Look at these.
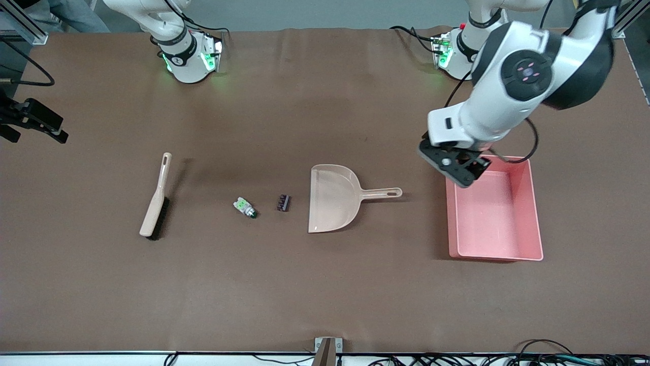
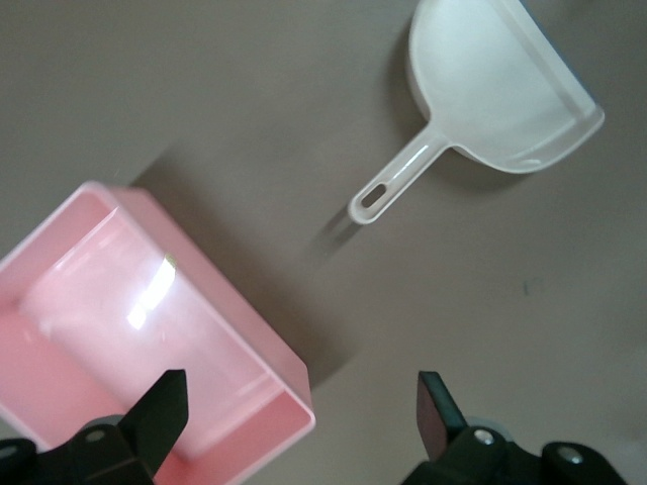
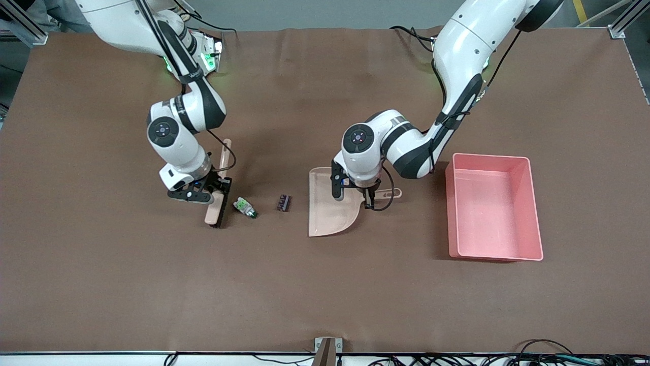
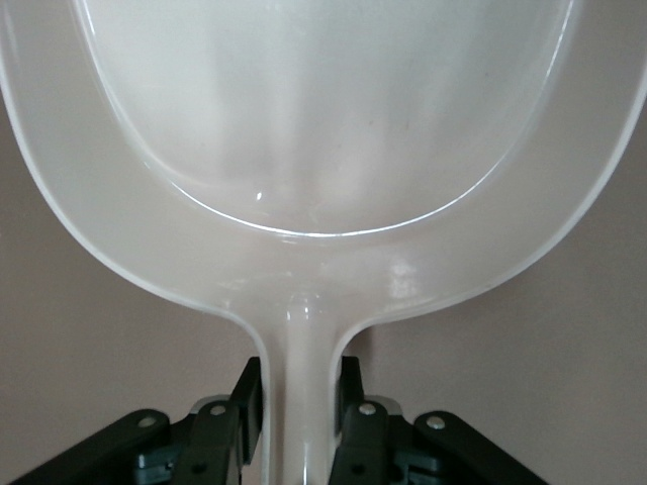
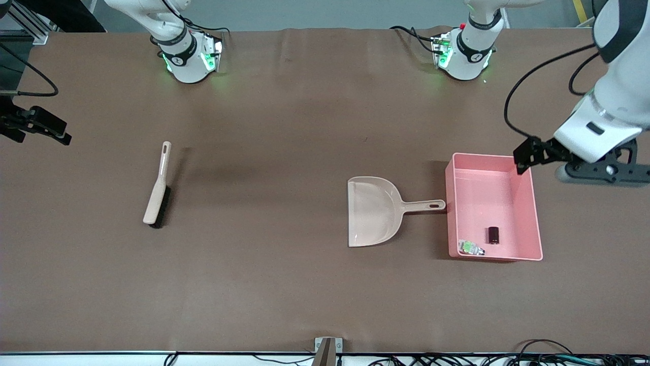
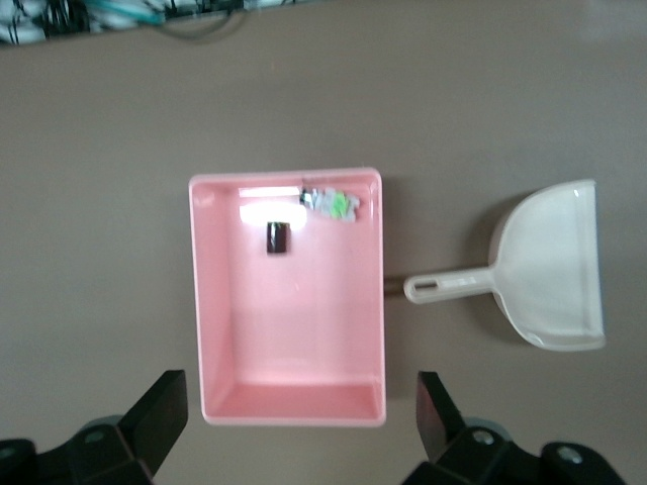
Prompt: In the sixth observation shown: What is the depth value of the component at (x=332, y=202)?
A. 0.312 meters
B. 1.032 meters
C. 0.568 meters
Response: C.

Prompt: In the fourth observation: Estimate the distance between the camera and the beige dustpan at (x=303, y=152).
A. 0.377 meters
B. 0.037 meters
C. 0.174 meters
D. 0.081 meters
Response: C.

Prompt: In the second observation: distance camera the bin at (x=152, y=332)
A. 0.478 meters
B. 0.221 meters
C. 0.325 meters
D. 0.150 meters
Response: A.

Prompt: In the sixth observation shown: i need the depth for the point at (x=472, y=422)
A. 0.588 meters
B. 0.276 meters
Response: A.

